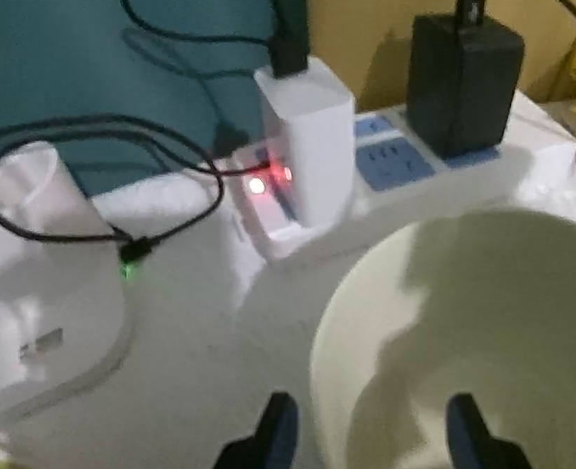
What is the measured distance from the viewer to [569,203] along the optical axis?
20.9 cm

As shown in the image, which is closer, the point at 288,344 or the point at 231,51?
the point at 288,344

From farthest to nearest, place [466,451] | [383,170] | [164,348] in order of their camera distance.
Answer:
[383,170], [164,348], [466,451]

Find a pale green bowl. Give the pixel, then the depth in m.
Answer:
(512, 302), 0.137 m

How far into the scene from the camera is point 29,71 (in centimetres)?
17.2

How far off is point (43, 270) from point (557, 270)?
0.21m

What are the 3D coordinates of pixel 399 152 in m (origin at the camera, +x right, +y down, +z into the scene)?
(0.055, -0.042, 0.211)

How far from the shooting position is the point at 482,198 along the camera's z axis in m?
0.21

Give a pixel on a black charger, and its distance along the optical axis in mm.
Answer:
(463, 77), 169 mm

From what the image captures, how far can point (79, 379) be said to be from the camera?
173mm

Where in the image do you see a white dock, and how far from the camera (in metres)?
[20,267], 0.171 metres

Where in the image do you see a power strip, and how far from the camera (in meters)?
[392, 161], 0.208 meters

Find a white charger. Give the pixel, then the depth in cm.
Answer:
[311,140], 15.3 cm

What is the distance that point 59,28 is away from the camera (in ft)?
0.55

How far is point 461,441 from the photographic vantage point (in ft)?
0.29

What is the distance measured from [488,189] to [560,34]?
12.9 cm

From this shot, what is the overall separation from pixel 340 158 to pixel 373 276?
57 mm

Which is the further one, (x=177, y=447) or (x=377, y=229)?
(x=377, y=229)

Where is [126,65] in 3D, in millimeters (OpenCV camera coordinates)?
(-86, -88, 201)

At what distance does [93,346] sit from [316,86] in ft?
0.48

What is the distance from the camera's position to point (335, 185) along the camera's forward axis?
17.3cm

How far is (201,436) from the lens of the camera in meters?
0.15
